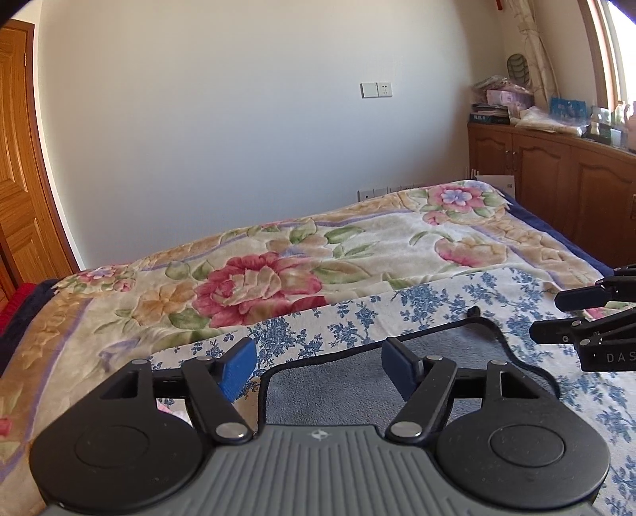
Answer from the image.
**Question:** How far are the floral blanket at pixel (278, 278) and point (250, 401) from each other? A rough figure will do. Answer in a sentence.
**Answer:** It comes to 316 mm.

**Question:** Range to the floral blanket at pixel (278, 278)? A rough figure will do. Tell me briefly.
**Answer:** Estimated at 594 mm.

**Question:** please estimate depth for point (354, 90)
A rough figure will do. Tell me briefly.
**Answer:** About 1304 mm.

**Question:** Estimate the camera's range to point (408, 94). A rough figure will do. Tell me briefly.
**Answer:** 1345 mm.

**Question:** Judge whether point (332, 107) lies more than 700 mm away from the camera. Answer yes or no.
**Answer:** yes

**Question:** What is the depth value of point (250, 401)? A rough figure will do. Answer in a sentence.
**Answer:** Its depth is about 310 mm.

**Question:** What's the depth of point (134, 335) in this frame? A rough figure will do. Tell me briefly.
**Answer:** Roughly 475 mm.

**Question:** Compute the depth of point (146, 322) in camera coordinates. A rough figure will do. Tell me briefly.
**Answer:** Depth: 510 mm.

